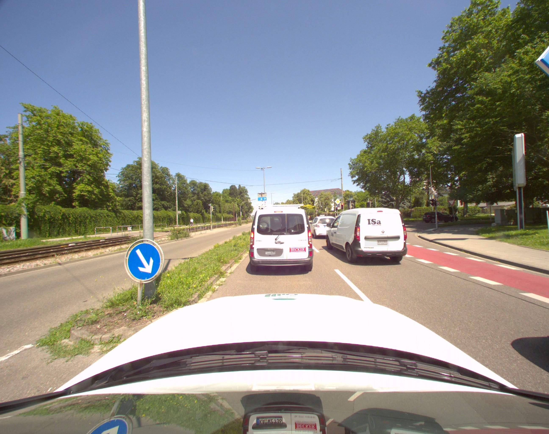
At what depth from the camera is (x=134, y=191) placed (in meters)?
45.6

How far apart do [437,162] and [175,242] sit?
45935 millimetres

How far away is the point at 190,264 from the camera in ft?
19.2

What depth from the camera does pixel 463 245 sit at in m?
9.04

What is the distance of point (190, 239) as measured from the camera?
1586 cm

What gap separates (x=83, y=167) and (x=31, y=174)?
158 inches

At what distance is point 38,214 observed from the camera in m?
18.3

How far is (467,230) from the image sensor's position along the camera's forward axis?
1550cm

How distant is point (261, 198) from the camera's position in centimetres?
2731

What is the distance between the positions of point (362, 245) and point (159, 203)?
44644 mm

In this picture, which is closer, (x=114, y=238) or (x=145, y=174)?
(x=114, y=238)

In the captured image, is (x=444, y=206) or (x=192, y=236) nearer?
(x=192, y=236)

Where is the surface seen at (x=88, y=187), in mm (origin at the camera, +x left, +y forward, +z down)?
(21680, 23398, -3211)

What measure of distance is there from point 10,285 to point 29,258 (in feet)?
22.5

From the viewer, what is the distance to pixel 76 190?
2292 centimetres

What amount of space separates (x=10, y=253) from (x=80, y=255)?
6039 millimetres

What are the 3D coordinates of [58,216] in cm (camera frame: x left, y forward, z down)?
(2135, 2000, 10)

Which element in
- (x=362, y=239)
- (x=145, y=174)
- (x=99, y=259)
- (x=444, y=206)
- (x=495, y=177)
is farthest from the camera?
(x=444, y=206)

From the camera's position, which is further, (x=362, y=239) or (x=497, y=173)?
(x=497, y=173)

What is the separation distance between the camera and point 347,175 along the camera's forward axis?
41.6 metres

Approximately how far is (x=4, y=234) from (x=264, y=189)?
2421 centimetres

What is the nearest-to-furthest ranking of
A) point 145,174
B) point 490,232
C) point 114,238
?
point 490,232, point 114,238, point 145,174

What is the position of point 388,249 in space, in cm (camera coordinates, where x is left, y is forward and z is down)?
(-336, 625, 100)
